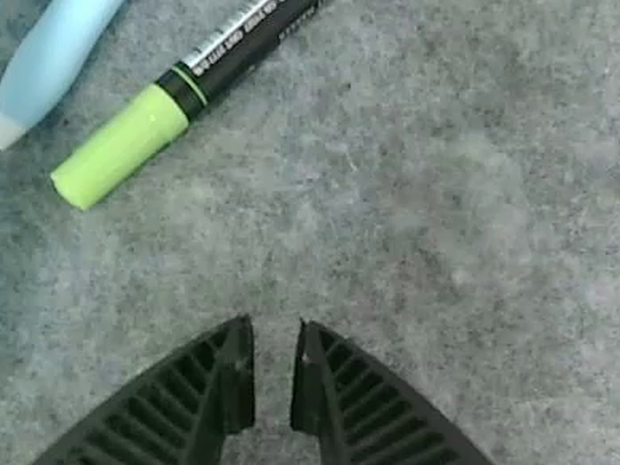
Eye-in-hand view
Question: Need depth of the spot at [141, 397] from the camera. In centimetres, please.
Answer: It's about 10.7 cm away.

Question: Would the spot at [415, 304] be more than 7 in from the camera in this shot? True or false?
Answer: false

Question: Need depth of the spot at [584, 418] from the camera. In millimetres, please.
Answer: The camera is 150 mm from the spot at [584, 418].

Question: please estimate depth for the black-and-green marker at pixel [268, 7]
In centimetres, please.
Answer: Maybe 14.0 cm.

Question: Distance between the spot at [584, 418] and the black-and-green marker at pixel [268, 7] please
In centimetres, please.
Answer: Close to 10.6 cm.

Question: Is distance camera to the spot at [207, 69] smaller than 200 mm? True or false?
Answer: true

